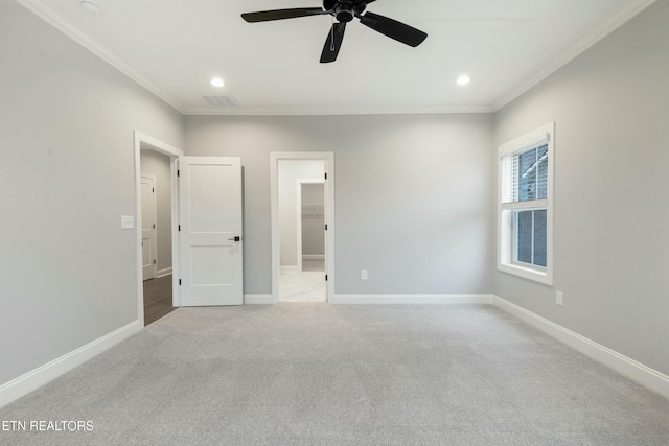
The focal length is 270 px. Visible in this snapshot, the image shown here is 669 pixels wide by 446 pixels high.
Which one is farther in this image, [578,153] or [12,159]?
[578,153]

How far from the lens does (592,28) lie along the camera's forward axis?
2141mm

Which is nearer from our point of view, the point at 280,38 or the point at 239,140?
the point at 280,38

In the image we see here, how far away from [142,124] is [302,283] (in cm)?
335

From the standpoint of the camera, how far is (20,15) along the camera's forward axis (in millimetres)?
1784

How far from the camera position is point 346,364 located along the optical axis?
7.08 feet

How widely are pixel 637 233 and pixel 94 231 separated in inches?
168

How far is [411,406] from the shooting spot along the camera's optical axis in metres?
1.66

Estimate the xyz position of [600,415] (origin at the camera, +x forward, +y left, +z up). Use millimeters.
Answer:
(1584, -1572, -1137)

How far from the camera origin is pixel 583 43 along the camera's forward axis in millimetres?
2258

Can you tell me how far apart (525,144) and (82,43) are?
4.32 m

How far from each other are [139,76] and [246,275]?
8.41 ft

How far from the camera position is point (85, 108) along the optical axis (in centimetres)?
223

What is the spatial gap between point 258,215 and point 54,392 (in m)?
2.43

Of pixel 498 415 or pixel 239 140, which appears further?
pixel 239 140

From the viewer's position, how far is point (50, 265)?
1.96 metres

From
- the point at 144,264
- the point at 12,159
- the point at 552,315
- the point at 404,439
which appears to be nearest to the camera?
the point at 404,439

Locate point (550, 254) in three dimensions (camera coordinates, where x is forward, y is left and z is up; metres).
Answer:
(2.66, -2.14, -0.31)

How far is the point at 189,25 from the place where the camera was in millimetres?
2080

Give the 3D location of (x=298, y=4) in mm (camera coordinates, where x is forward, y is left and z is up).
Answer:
(1880, 253, 1532)

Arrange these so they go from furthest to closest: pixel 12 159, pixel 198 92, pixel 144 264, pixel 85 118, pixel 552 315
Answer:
pixel 144 264 → pixel 198 92 → pixel 552 315 → pixel 85 118 → pixel 12 159

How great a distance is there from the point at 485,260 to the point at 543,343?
1314mm

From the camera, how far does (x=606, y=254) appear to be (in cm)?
214
